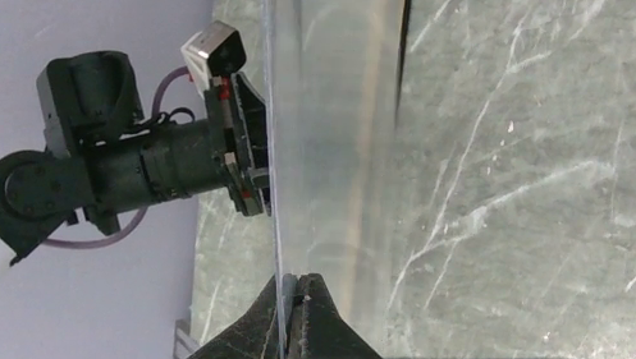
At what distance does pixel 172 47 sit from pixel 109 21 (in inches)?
2.84

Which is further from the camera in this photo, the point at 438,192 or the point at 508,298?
the point at 438,192

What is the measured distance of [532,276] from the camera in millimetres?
329

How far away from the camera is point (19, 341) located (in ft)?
1.95

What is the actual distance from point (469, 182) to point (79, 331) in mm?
498

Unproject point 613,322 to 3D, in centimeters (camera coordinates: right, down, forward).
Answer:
(15.9, 7.7, 29.2)

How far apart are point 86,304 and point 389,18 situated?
470mm

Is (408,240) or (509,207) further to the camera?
(408,240)

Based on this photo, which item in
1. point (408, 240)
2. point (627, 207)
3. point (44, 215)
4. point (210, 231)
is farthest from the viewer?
point (210, 231)

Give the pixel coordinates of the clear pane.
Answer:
[330, 102]

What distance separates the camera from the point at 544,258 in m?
0.32

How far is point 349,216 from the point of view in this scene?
43.2 cm

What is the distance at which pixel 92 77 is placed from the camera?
397mm

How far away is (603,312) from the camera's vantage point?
0.30 meters

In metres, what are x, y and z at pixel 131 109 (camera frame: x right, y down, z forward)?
(-0.137, -0.051, 0.411)

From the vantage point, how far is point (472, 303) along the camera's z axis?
36.3 centimetres

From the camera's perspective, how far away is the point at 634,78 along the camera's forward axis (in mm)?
286

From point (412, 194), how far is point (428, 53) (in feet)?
0.33
